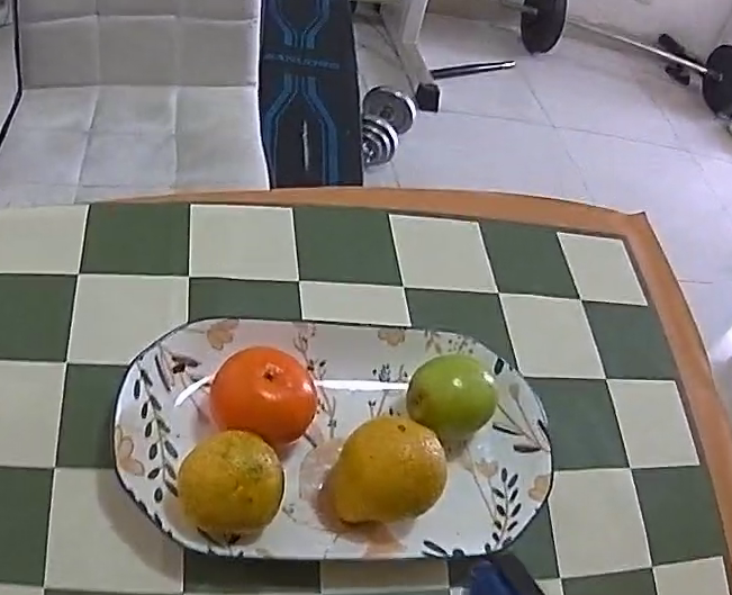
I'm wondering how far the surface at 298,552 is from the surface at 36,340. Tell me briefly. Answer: roughly 22.6 cm
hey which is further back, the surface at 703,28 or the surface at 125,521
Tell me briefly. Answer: That's the surface at 703,28.
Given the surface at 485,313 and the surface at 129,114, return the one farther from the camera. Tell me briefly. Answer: The surface at 129,114 is further away.
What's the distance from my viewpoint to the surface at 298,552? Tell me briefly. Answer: Approximately 35.5 cm.
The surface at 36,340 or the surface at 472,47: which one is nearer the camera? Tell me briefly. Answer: The surface at 36,340 is nearer.
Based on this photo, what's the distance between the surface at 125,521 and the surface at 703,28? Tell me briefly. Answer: I'd say 300.3 cm.
